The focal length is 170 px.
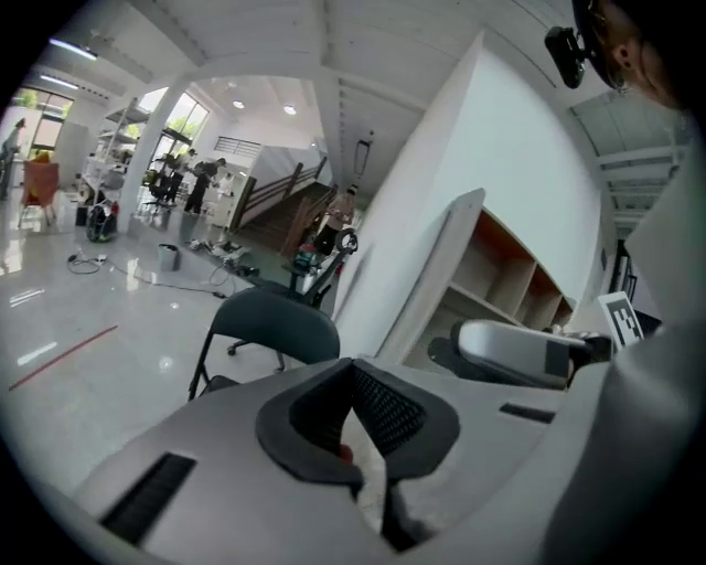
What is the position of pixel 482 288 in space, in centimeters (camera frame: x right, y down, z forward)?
(48.1, 3.3, 52.1)

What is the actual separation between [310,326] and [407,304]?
1.069ft

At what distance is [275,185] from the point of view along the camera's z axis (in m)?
3.871

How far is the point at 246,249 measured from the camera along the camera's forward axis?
2.164 meters

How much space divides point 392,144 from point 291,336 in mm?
2961

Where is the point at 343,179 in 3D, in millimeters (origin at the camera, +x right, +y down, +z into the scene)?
(-243, -2900, 4376)

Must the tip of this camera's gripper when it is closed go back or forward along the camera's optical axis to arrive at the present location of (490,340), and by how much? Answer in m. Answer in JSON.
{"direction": "back", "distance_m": 0.042}

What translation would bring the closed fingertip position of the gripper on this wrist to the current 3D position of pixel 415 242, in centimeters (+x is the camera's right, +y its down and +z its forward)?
(18.7, -16.9, 37.8)

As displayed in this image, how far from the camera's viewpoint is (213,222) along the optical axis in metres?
2.954

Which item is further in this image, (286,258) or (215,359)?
(286,258)

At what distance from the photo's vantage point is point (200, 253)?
1537 millimetres

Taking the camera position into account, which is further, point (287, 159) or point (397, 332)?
point (287, 159)

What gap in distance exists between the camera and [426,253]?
0.493 metres

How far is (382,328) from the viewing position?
21.38 inches

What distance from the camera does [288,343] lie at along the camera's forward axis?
50.5 centimetres

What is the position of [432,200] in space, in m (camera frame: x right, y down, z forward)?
(0.251, -0.247, 0.459)

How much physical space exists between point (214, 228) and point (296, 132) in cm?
299.7

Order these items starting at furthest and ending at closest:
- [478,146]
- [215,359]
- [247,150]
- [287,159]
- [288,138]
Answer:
[287,159] > [288,138] > [247,150] > [215,359] > [478,146]

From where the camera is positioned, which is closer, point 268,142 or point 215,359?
point 215,359

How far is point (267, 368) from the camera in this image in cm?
105.5

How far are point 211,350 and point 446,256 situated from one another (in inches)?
57.75

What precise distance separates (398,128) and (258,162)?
9.518 ft

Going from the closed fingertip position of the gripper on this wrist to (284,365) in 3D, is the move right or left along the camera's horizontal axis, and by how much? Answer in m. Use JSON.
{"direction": "left", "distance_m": 0.507}

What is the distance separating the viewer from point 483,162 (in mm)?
417

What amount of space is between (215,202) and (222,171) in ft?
2.434

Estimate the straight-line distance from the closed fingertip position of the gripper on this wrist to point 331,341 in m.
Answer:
0.463

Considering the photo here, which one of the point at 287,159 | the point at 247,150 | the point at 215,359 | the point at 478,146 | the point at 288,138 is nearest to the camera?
the point at 478,146
